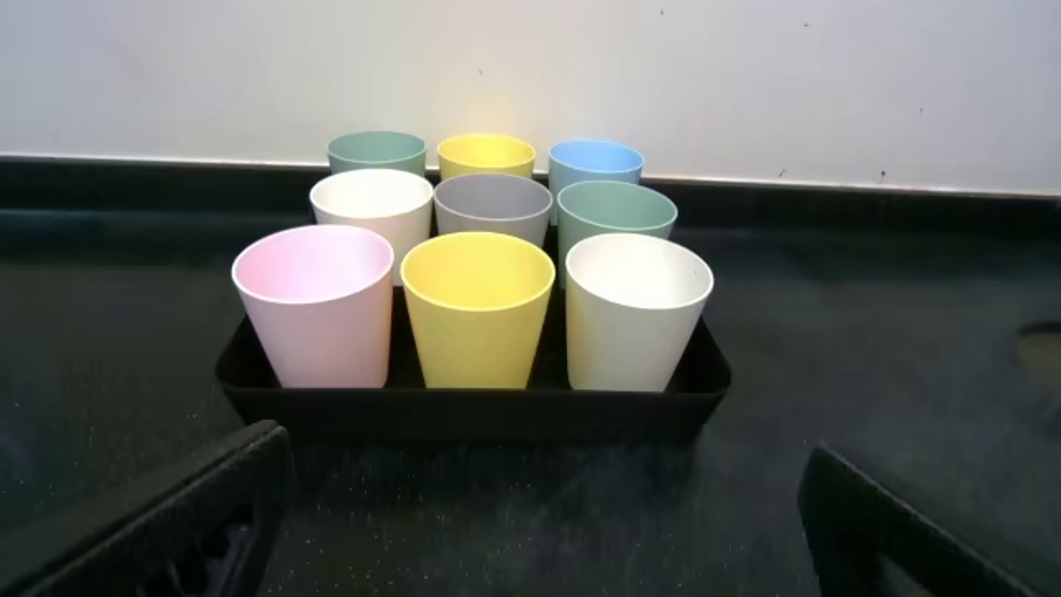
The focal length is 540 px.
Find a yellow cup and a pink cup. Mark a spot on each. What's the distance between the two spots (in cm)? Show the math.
Yellow cup: pixel (476, 274), depth ≈ 29.5 cm
Pink cup: pixel (310, 274), depth ≈ 29.0 cm
Gap in the image plane ≈ 8.9 cm
Depth gap = 29.5 − 29.0 = 0.5 cm
Distance = √(gap in the image plane² + depth gap²) = √(8.9² + 0.5²) = 8.9 cm
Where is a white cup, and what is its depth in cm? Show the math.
Position in the image: (639, 279)
Edges: (639, 234), (639, 390)
Apparent size = 390 − 234 = 156 px
Real size ≈ 8.5 cm
Depth = focal length × real size ÷ apparent size = 540 × 8.5 ÷ 156 = 29.4 cm
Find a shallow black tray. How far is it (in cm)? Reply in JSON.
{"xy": [400, 413], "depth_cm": 26.7}
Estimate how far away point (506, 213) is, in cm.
38.6
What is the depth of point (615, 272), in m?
0.303
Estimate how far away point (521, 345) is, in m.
0.264
